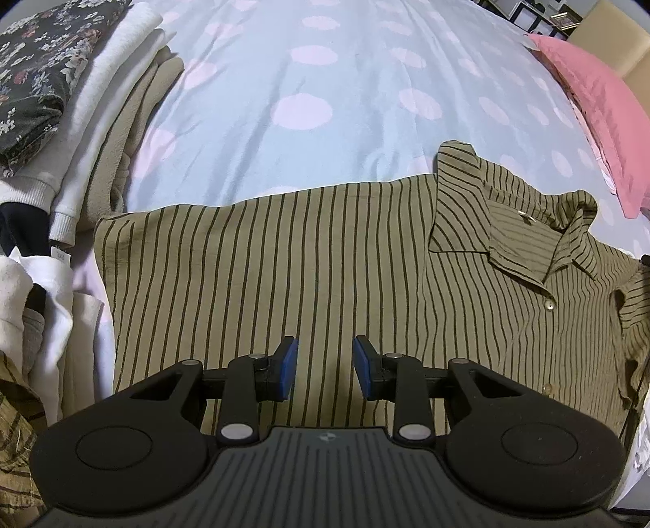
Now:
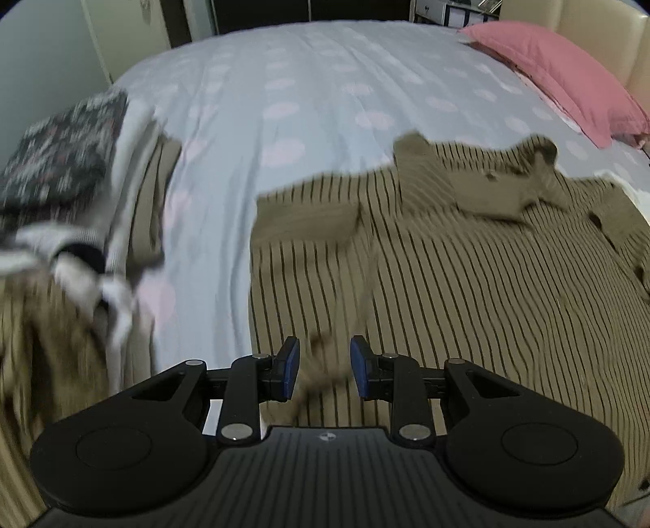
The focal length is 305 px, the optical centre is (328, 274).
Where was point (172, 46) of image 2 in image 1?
out of view
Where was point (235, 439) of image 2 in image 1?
on the gripper
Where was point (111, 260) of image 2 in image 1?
[57, 228]
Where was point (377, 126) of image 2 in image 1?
[422, 113]
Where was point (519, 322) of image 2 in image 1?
hidden
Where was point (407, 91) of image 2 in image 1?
[462, 80]
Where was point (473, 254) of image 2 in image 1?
[486, 315]
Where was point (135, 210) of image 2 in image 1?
[100, 154]
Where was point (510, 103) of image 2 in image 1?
[559, 135]
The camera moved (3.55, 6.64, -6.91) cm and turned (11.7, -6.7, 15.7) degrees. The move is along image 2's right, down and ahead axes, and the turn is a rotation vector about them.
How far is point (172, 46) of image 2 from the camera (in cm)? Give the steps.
Match in image 1: out of view, so can't triangulate
Depth by eye ≈ 129.8 cm
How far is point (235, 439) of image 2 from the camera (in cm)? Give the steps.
Match in image 1: it moves with the camera, so can't triangulate
Depth by eye ≈ 5.7 cm
